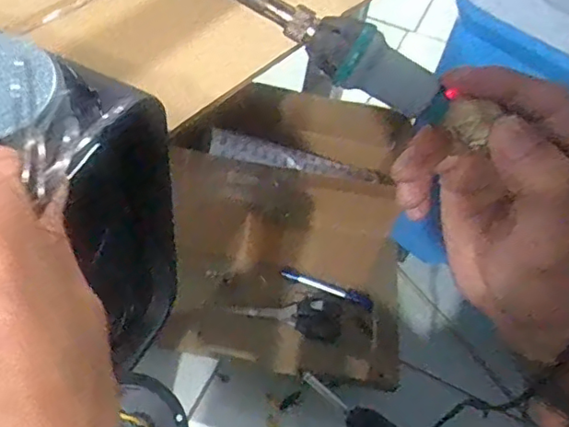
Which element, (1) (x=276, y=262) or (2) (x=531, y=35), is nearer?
(2) (x=531, y=35)

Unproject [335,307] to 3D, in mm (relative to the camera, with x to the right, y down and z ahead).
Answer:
(66, 131, 791)

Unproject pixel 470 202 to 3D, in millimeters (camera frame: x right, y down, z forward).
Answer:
(87, -4, 287)

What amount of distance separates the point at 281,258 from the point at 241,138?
17.7 centimetres

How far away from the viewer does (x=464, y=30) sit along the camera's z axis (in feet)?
2.031

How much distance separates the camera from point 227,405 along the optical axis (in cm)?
77.2

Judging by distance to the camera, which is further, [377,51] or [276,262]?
[276,262]

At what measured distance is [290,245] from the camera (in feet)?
2.573

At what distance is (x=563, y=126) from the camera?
241 mm

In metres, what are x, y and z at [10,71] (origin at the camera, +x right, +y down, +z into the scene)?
(-0.119, -0.062, 0.232)

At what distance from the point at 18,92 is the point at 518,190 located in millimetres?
204

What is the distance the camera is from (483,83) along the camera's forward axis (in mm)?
231

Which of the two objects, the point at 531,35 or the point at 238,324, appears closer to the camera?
the point at 531,35

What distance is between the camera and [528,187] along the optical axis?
0.744 ft

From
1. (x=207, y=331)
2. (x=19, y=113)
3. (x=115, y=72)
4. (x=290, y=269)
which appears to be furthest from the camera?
(x=290, y=269)

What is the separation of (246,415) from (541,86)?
2.133 feet

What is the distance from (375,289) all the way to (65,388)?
27.20 inches

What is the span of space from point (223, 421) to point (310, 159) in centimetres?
38.3

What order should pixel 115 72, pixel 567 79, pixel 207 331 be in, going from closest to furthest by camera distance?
pixel 115 72 < pixel 567 79 < pixel 207 331

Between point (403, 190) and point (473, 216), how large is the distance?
5.7 centimetres

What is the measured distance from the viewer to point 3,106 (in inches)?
8.75

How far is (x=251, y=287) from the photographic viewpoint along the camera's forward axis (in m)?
0.799

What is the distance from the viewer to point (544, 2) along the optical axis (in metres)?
0.542
